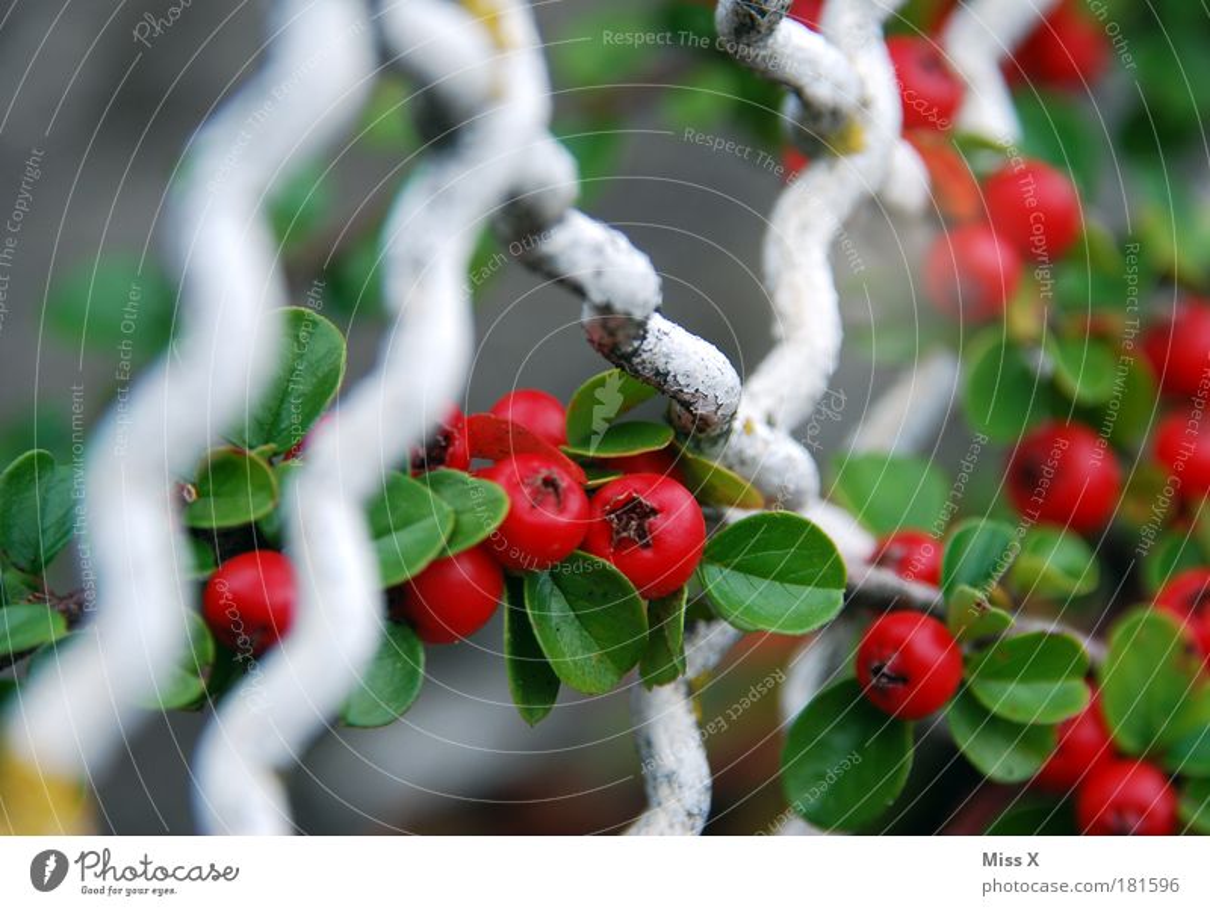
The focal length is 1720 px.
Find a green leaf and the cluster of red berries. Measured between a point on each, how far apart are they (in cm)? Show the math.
Green leaf: pixel (844, 759), depth ≈ 11.6 cm
Cluster of red berries: pixel (521, 538), depth ≈ 9.7 cm
Difference across the image ≈ 2.6 cm
Depth difference = 11.6 - 9.7 = 1.9 cm
Straight-line distance = √(difference across the image² + depth difference²) = √(2.6² + 1.9²) = 3.2 cm
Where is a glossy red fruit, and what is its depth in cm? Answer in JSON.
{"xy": [648, 531], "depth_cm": 9.8}
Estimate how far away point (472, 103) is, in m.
0.100
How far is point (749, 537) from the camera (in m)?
0.104
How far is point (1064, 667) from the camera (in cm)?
11.5
